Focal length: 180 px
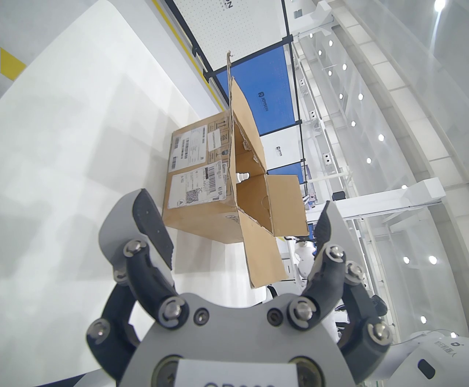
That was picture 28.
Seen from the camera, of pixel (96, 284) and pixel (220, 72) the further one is pixel (220, 72).
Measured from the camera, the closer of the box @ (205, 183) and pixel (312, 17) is the box @ (205, 183).
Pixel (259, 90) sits 2.53m from the camera.
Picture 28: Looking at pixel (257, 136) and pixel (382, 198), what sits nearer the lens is pixel (257, 136).
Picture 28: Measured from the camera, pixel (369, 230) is 5.67m away.
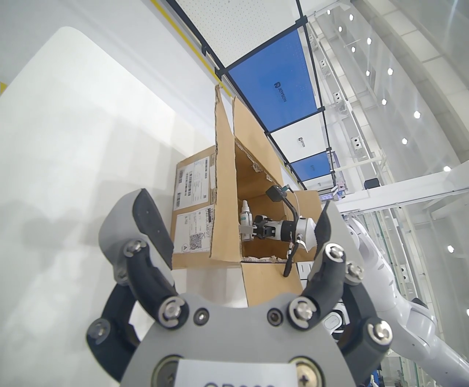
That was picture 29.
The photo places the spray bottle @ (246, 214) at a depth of 0.48m.
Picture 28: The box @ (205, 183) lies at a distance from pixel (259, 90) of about 2.68m.
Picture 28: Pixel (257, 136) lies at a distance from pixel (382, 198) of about 5.98m.
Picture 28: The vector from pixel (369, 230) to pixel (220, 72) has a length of 6.36m.
